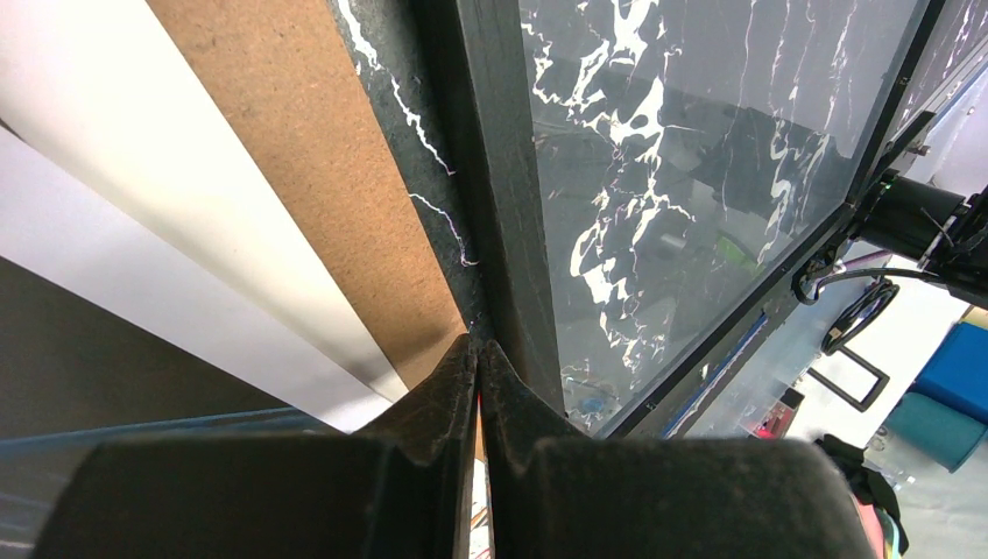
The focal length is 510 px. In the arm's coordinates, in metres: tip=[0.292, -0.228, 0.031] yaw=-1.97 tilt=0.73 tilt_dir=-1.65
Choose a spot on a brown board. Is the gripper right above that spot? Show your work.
Brown board: at (315, 176)
Where the gripper would land: (452, 323)
Error right in the image ≈ -0.033 m
Error up in the image ≈ 0.060 m
Image right, in the arm's axes = (cos(yaw), sin(yaw)) = (cos(-1.97), sin(-1.97)) = (-0.389, -0.921)
Image up, in the arm's axes = (-sin(yaw), cos(yaw)) = (0.921, -0.389)
Move = error right · image right + error up · image up = -0.033 · (-0.389, -0.921) + 0.060 · (0.921, -0.389) = (0.068, 0.007) m
Goal = tip + move = (0.292, -0.228) + (0.068, 0.007) = (0.360, -0.221) m
Distance to move = √(0.068² + 0.007²) = 0.068 m
Lined up (within 0.02 m)? 0.068 ≥ 0.02, so no
